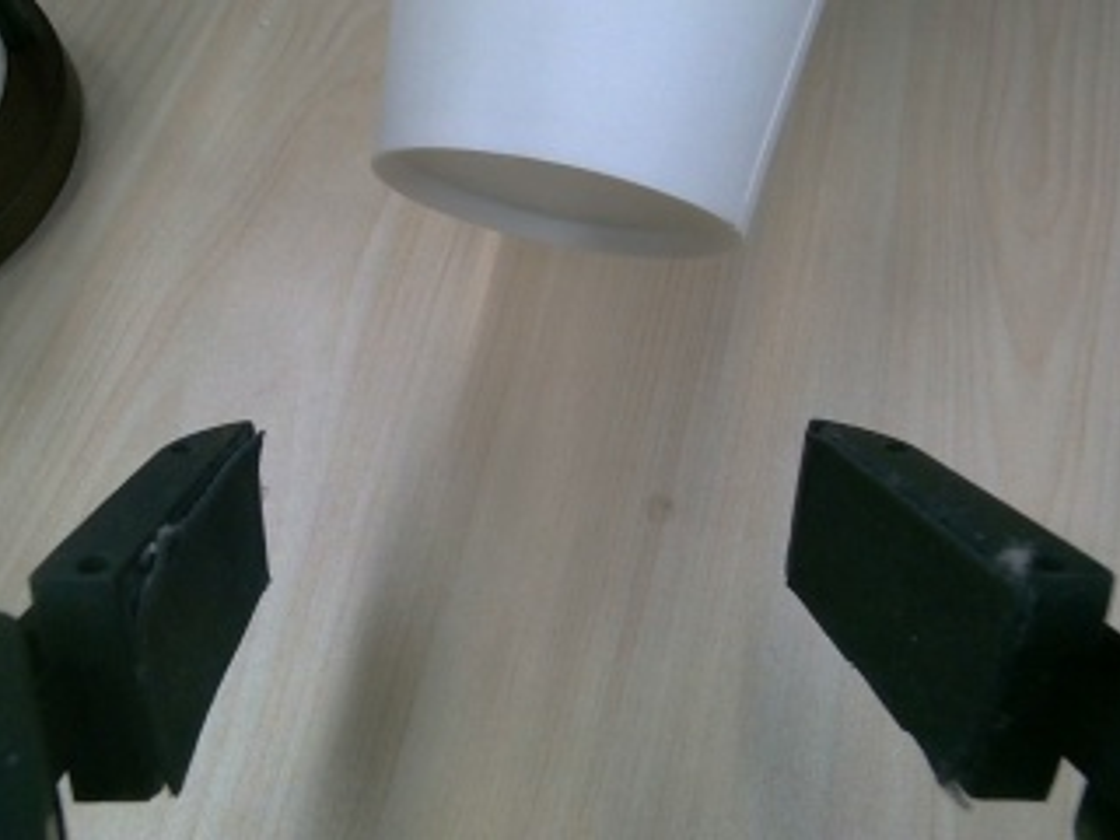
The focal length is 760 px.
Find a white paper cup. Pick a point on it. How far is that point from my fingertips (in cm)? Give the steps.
Where the fingertips would meet: at (520, 470), depth ≈ 11.4 cm
White paper cup: at (586, 113), depth ≈ 8.7 cm
Ahead = object depth - fingertip depth = 8.7 - 11.4 = -2.7 cm
Right of the fingertips ≈ 0.5 cm
Down from the fingertips ≈ -4.3 cm
Distance = √(ahead² + right² + down²) = √((-2.7)² + 0.5² + (-4.3)²) = 5.1 cm
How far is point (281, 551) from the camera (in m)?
0.15
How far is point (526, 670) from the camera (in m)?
0.15
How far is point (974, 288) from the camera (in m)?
0.19
